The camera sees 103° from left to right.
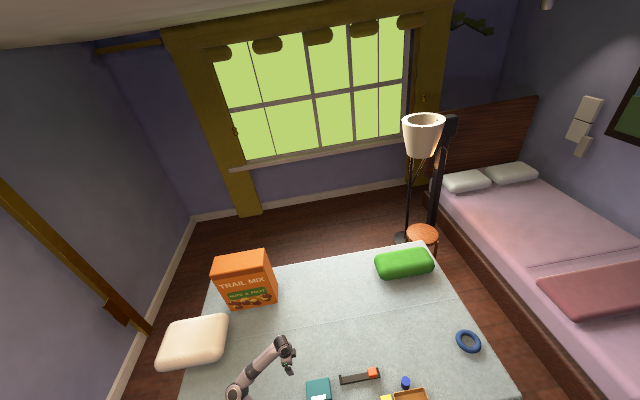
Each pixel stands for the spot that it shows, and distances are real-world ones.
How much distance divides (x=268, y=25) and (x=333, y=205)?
2.60 meters

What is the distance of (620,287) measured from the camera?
1.88 metres

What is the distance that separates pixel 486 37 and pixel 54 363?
220.09 inches

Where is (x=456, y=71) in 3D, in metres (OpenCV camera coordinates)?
(1.906, -1.794, 3.556)

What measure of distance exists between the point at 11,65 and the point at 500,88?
5.35 m

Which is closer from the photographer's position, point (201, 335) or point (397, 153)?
point (201, 335)

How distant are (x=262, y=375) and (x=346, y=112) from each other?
10.249ft

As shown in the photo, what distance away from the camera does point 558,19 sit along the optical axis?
2742 mm

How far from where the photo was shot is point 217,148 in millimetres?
3557

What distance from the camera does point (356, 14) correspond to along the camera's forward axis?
284.1cm

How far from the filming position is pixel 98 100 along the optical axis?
2.84 meters

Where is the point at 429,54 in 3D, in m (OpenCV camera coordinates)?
(1.371, -1.822, 3.189)

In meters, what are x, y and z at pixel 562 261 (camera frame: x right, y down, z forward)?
(2.093, 0.531, 2.199)

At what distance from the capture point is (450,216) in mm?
3210

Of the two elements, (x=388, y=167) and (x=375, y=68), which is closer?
(x=375, y=68)

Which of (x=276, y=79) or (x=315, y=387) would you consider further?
(x=276, y=79)

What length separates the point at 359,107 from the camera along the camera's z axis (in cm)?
353.9

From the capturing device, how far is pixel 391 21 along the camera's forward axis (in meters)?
3.01

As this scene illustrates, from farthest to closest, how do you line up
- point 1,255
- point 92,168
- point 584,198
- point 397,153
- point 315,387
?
point 397,153
point 584,198
point 92,168
point 1,255
point 315,387

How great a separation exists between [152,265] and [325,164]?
2.78 m

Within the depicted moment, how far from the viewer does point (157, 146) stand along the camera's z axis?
366.2cm

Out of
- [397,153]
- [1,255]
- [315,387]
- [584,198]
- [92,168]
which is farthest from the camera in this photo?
[397,153]

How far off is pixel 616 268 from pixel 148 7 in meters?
3.46
